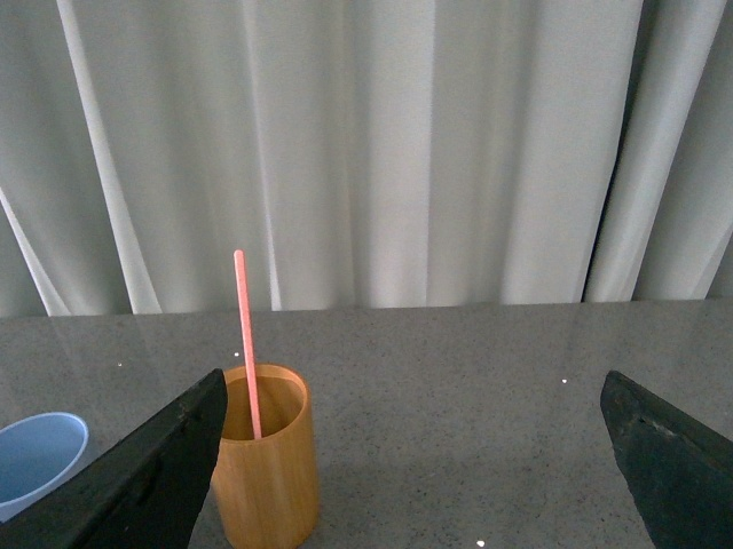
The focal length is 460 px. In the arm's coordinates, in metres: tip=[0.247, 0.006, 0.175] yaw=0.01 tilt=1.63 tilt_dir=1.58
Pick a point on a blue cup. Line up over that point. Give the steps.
Blue cup: pixel (44, 448)
Where the gripper would land: below the image
Offset right in the image ≈ -0.264 m
Offset up in the image ≈ 0.174 m
Image right, in the arm's axes = (cos(yaw), sin(yaw)) = (cos(0.01), sin(0.01)) = (1.000, 0.010)
Image up, in the arm's axes = (-sin(yaw), cos(yaw)) = (-0.010, 1.000)
Move = offset right × image right + offset up × image up = -0.264 × (1.000, 0.010) + 0.174 × (-0.010, 1.000) = (-0.266, 0.171) m
Target = tip + move = (0.247, 0.006) + (-0.266, 0.171) = (-0.019, 0.177) m
Distance to move = √((-0.266)² + 0.171²) = 0.316 m
Lined up to begin with (within 0.02 m)? 0.316 ≥ 0.02, so no
